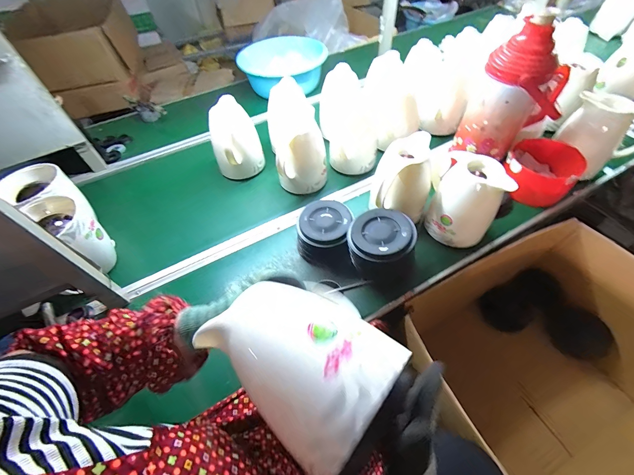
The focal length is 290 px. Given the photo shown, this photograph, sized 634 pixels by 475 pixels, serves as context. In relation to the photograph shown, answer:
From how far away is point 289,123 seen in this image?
91.5cm

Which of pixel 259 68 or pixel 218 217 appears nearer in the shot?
pixel 218 217

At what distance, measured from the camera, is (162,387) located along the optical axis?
360mm

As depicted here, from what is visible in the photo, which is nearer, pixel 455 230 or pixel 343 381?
pixel 343 381

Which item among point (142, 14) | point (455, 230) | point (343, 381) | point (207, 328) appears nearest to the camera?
point (343, 381)

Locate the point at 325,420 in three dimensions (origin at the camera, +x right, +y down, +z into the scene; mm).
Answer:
(7, 153, 239)

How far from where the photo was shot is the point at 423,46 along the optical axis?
104.5 centimetres

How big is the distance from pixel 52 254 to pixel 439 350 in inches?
45.20

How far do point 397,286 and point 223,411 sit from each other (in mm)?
448

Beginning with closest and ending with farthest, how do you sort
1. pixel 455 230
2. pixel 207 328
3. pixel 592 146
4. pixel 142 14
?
pixel 207 328, pixel 455 230, pixel 592 146, pixel 142 14

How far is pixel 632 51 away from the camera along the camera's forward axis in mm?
963

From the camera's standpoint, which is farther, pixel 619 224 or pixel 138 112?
pixel 619 224

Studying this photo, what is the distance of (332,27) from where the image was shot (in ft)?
4.862

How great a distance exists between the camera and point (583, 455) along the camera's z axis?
793 millimetres

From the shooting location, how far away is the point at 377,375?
0.823 ft

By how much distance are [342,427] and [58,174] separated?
2.698 feet

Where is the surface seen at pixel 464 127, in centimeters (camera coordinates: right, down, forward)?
(43.1, -32.2, 83.7)

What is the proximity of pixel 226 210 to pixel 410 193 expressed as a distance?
0.651m

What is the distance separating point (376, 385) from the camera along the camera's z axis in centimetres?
24.2

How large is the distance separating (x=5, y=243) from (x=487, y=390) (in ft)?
4.265

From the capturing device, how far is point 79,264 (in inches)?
23.43

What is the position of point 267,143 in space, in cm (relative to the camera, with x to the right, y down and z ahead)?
(-17.5, -33.4, 101.8)

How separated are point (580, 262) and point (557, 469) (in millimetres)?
598
